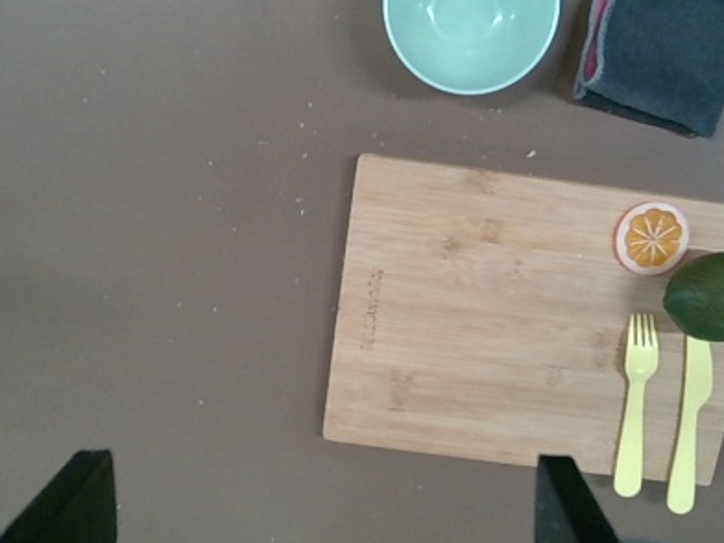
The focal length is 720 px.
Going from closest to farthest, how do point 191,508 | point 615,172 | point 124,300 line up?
point 615,172 < point 124,300 < point 191,508

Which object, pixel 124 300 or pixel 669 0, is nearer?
pixel 669 0

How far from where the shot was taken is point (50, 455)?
63.4 centimetres

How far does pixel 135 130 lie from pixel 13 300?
7.01 inches

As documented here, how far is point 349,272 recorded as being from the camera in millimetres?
567

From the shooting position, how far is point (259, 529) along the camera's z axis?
0.65 metres

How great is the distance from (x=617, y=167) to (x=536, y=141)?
6.8cm

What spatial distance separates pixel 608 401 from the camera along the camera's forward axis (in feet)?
1.93

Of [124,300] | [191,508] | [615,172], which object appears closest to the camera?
[615,172]

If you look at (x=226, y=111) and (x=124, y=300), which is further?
(x=124, y=300)

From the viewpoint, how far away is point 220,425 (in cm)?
62.0

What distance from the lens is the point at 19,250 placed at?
58.5 centimetres

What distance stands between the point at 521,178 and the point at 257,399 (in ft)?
0.93

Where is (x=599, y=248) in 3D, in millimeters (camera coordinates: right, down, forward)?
(185, -18, 552)

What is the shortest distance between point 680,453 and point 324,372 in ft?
0.99

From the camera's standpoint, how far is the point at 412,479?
627mm

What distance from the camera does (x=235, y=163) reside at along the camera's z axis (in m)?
0.56

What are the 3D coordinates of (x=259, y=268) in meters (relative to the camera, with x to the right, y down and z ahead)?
(-0.082, -0.003, 0.581)

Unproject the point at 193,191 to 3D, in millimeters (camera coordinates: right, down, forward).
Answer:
(-134, -64, 566)

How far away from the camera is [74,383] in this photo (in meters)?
0.61

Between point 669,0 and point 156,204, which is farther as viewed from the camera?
point 156,204

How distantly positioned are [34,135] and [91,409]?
233 millimetres

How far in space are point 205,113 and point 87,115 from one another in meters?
0.09
